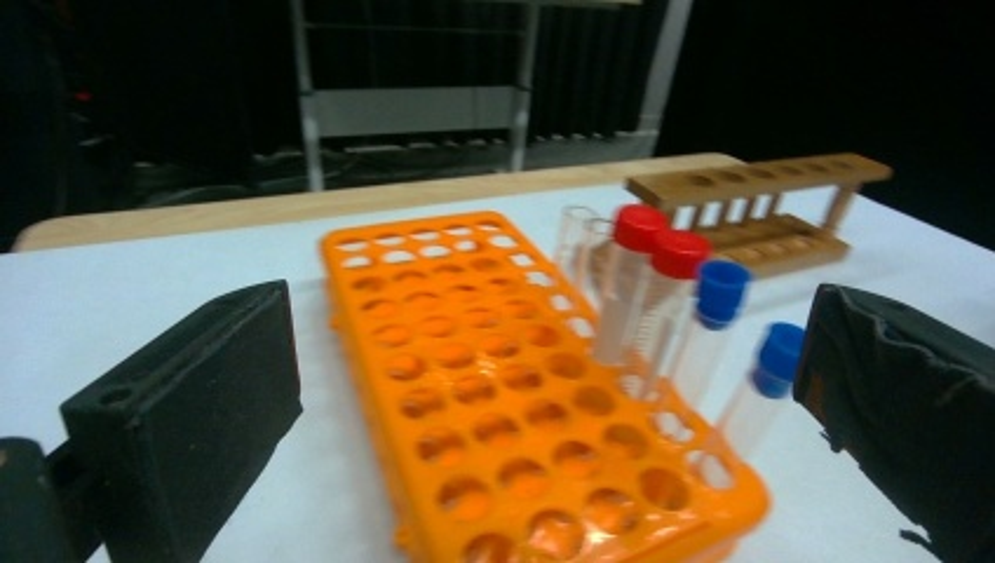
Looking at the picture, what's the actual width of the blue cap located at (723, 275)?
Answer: 1.3 centimeters
